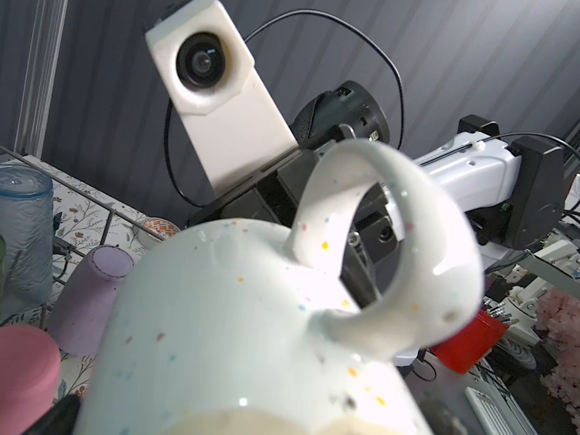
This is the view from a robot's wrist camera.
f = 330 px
Q1. If the arm jogs its gripper a bit to the right in the camera image, does that move it toward or away from the lilac tumbler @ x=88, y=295?
A1. away from

Q2. To grab the lilac tumbler, should the gripper move toward the left or right side of the image?
A2. left

